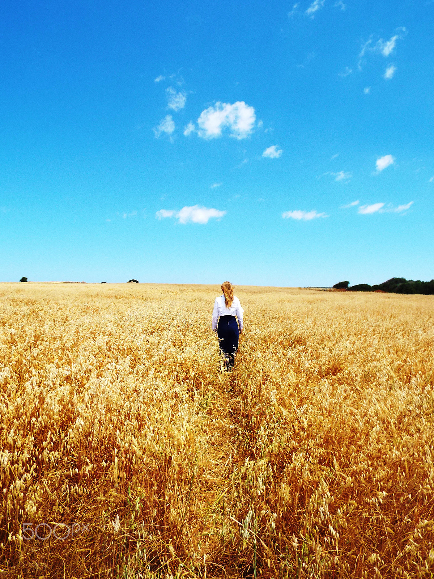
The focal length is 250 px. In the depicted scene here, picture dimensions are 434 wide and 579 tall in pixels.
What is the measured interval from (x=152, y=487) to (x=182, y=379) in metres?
2.16

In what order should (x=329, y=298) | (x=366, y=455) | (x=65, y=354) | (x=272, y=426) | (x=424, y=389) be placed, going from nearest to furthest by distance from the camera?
(x=366, y=455) → (x=272, y=426) → (x=424, y=389) → (x=65, y=354) → (x=329, y=298)

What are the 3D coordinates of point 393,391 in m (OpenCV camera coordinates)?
(2.52, 1.46, 3.56)

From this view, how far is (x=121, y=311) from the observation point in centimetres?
1159

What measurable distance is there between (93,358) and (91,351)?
61 centimetres

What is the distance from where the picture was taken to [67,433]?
8.56 feet

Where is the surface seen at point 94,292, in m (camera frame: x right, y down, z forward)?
(-13.07, 0.33, 26.62)

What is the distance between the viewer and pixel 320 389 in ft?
12.1

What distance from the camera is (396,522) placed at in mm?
1805

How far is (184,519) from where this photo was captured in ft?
6.03

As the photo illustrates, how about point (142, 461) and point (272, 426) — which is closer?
point (142, 461)

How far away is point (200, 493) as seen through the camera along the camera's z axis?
220 cm

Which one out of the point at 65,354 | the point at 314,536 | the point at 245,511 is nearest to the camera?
the point at 314,536

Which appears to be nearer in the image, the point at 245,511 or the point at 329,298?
the point at 245,511

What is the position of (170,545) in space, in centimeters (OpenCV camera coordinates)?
(-31, 167, 163)

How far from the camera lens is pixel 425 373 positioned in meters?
4.35

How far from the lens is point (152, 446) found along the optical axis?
7.68ft

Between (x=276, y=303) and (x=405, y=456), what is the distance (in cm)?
1509

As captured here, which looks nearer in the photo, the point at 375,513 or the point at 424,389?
the point at 375,513

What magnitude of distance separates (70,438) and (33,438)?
1.08ft

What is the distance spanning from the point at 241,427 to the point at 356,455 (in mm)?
1329

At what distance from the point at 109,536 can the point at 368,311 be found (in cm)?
1556

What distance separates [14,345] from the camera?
5.16 metres
